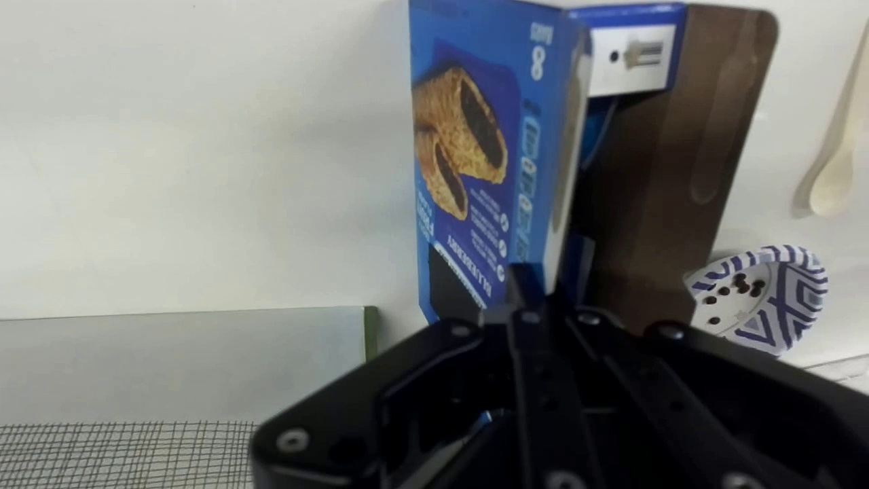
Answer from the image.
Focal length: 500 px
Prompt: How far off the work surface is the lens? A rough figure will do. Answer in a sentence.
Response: It's 11 inches up.

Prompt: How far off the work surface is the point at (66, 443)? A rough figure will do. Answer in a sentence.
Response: It's 4 inches up.

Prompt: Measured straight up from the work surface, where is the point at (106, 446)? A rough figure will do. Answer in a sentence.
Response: It's 4 inches up.

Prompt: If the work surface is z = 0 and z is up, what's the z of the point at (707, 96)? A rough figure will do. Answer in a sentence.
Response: Its height is 6 inches.

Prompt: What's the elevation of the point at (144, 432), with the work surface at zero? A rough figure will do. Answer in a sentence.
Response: It's 4 inches up.

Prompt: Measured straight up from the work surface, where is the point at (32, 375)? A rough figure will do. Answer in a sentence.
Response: Its height is 2 inches.

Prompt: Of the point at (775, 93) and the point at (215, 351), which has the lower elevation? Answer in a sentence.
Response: The point at (775, 93) is lower.

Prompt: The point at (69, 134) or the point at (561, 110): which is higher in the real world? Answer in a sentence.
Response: The point at (561, 110) is higher.

